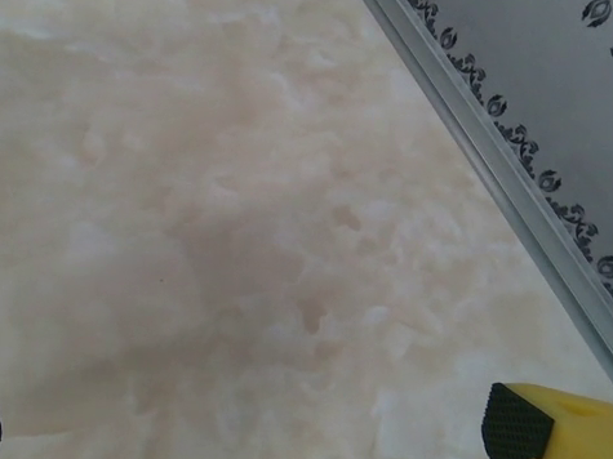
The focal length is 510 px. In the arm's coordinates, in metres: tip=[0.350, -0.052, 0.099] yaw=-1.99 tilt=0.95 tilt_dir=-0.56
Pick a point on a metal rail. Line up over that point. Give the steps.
Metal rail: at (472, 147)
Going straight down, the gripper lands at: (191, 444)
Error right in the image ≈ 0.143 m
Error up in the image ≈ 0.145 m
Image right, in the arm's axes = (cos(yaw), sin(yaw)) = (cos(-1.99), sin(-1.99)) = (-0.407, -0.913)
Image up, in the arm's axes = (-sin(yaw), cos(yaw)) = (0.913, -0.407)
Move = error right × image right + error up × image up = 0.143 × (-0.407, -0.913) + 0.145 × (0.913, -0.407) = (0.074, -0.190) m
New position = tip + move = (0.350, -0.052) + (0.074, -0.190) = (0.424, -0.242) m
Length of the move = √(0.074² + (-0.190)²) = 0.204 m
Lined up to begin with (within 0.02 m)? 0.204 ≥ 0.02, so no
